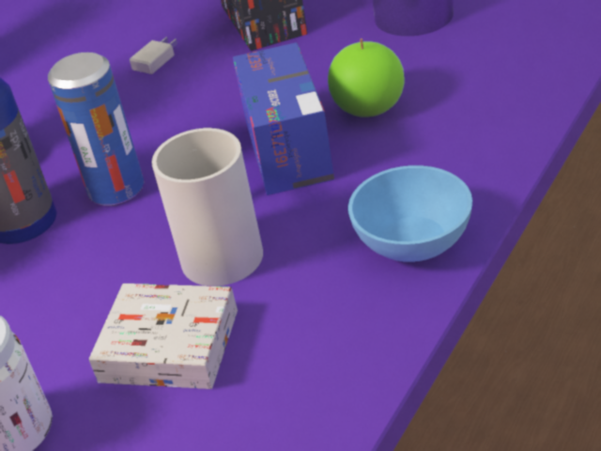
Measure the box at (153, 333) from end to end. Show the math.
Physical size ~ 9.5 cm
Edges: (101, 331), (228, 338)
Size in pixels = sqrt((228 - 101)**2 + (338 - 331)**2) = 127 px
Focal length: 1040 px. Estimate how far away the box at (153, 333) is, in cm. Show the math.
Distance from the camera = focal length * physical size / size in pixels = 1040 * 9.5 / 127 = 77.8 cm
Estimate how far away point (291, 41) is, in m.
1.128
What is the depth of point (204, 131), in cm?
82.7
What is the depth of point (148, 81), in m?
1.107
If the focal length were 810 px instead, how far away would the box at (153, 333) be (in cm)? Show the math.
Distance from the camera = focal length * physical size / size in pixels = 810 * 9.5 / 127 = 60.6 cm
